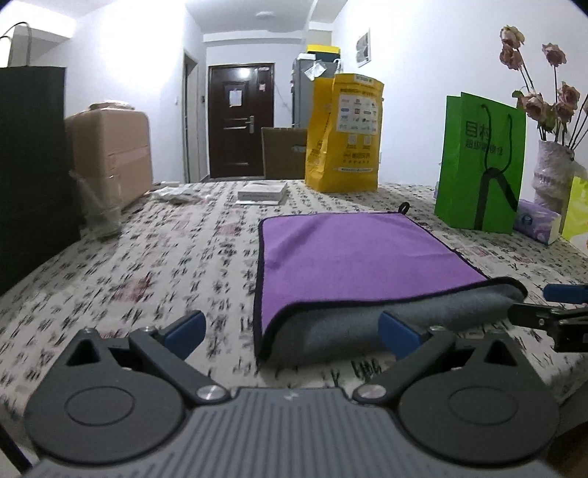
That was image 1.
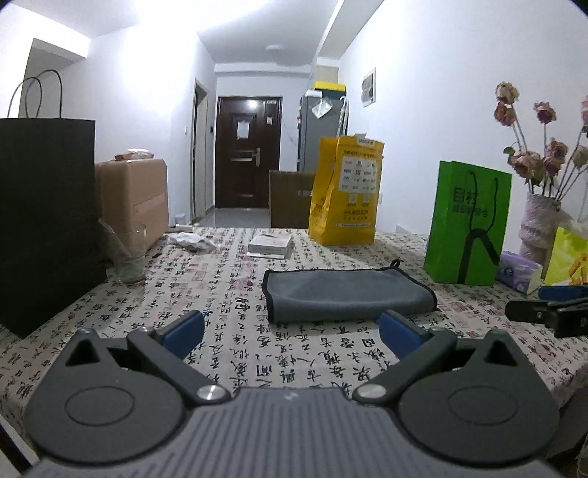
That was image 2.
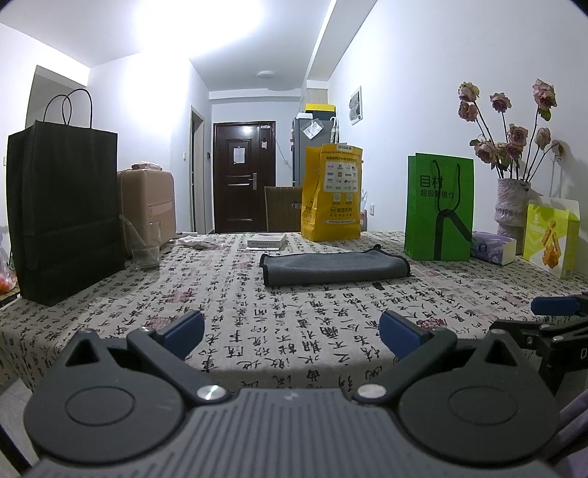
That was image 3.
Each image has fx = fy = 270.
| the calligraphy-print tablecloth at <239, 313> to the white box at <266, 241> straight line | 40 centimeters. |
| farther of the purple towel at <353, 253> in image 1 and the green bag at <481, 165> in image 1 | The green bag. |
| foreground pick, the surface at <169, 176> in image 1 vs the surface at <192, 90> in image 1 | The surface at <169, 176> in image 1. |
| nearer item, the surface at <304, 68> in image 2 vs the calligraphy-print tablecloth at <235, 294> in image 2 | The calligraphy-print tablecloth at <235, 294> in image 2. |
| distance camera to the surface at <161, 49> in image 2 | 225 centimeters. |
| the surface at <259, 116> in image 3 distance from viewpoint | 472 centimeters. |
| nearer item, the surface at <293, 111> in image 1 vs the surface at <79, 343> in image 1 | The surface at <79, 343> in image 1. |
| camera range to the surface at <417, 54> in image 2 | 131 centimeters. |
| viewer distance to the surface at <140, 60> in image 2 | 224 centimeters. |
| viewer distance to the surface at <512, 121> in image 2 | 52 centimeters. |
